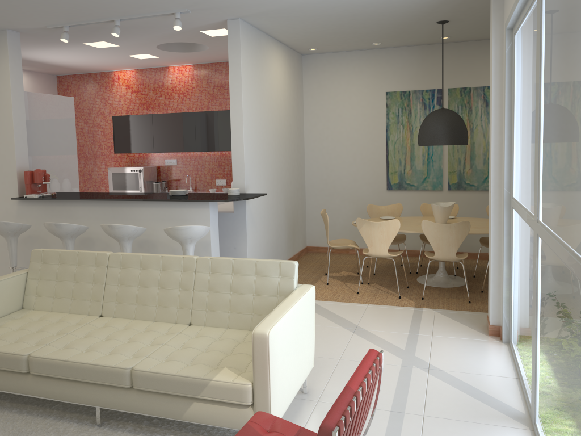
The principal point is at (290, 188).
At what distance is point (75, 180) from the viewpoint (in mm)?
7209

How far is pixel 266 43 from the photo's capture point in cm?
649

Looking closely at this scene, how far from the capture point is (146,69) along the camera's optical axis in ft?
29.2

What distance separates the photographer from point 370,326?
4805 mm

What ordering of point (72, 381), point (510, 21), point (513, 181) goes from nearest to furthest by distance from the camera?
point (72, 381)
point (510, 21)
point (513, 181)

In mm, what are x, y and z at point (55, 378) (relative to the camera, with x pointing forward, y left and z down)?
(3215, 1505, 1216)

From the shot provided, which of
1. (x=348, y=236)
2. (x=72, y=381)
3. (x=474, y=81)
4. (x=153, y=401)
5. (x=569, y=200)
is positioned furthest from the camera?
(x=348, y=236)

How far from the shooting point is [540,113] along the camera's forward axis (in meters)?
2.85

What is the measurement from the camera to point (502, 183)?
4.33 metres

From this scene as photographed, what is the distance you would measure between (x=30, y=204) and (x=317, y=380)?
165 inches

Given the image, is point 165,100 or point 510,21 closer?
point 510,21

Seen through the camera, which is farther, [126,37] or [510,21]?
[126,37]

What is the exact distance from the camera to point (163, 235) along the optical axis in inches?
216

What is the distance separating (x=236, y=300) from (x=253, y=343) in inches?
35.1

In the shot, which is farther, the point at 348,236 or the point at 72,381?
the point at 348,236

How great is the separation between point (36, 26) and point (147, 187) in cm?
345

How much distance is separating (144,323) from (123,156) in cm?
602

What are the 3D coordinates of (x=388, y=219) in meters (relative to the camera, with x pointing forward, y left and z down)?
(6.79, -1.33, 0.42)

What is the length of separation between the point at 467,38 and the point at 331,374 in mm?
5284

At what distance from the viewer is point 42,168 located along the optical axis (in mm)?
6642

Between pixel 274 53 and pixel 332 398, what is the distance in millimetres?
4663

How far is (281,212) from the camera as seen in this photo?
23.1 ft

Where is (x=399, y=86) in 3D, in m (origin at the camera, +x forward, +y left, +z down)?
(7.60, -1.64, -1.55)
